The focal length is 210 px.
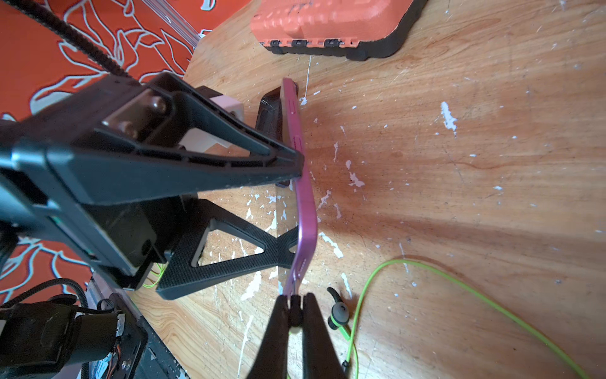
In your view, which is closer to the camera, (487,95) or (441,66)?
(487,95)

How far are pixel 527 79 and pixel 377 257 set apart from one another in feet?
0.535

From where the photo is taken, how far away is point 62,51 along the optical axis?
51.7cm

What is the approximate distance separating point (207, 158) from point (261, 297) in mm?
187

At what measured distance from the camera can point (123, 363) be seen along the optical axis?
0.320 metres

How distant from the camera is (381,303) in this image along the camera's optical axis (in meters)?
0.161

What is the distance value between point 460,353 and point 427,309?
25mm

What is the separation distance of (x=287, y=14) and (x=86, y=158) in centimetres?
30.2

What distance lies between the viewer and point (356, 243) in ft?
0.613

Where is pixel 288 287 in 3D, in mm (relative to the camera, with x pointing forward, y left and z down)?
(109, 4, 49)

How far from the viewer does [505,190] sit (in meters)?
0.140

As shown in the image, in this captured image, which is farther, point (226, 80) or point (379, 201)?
point (226, 80)

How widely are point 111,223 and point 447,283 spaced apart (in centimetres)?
19.6

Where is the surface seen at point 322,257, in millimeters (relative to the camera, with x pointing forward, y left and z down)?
(202, -24, 64)

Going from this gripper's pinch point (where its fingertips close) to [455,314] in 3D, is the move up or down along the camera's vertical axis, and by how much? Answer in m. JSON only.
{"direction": "down", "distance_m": 0.026}

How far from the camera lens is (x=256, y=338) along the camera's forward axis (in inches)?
8.44

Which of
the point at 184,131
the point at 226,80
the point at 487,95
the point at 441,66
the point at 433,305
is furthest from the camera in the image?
the point at 226,80

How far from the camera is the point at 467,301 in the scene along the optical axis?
0.439ft

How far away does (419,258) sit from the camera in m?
0.156

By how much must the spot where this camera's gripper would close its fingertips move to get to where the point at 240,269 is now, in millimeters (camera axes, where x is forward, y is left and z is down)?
(49, 39, 3)

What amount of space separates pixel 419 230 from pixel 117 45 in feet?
2.766

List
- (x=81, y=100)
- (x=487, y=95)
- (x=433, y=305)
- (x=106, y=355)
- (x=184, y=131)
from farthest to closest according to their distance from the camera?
(x=106, y=355)
(x=487, y=95)
(x=433, y=305)
(x=184, y=131)
(x=81, y=100)

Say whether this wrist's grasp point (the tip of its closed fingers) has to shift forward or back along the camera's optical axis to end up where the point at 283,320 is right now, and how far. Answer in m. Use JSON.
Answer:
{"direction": "back", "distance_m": 0.018}

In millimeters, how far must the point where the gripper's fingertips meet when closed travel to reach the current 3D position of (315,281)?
109

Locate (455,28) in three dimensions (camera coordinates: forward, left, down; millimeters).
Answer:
(200, -150, -137)

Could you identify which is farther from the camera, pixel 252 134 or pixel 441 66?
pixel 441 66

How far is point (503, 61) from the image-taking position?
6.55 inches
